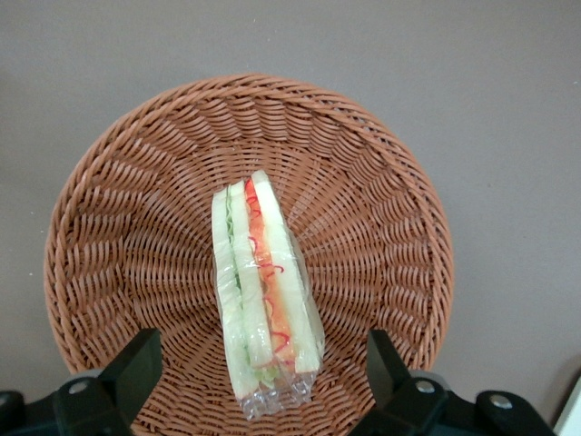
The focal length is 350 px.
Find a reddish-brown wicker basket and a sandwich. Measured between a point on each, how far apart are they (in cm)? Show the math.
Reddish-brown wicker basket: pixel (136, 227), depth: about 29.0 cm
Sandwich: pixel (263, 290), depth: about 20.2 cm
Gap in the image plane: about 11.8 cm
Depth gap = 29.0 - 20.2 = 8.8 cm
Distance = sqrt(gap in the image plane^2 + depth gap^2) = sqrt(11.8^2 + 8.8^2) = 14.7 cm
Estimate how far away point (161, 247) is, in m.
0.290
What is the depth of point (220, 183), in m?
0.283
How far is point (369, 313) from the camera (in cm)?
29.8
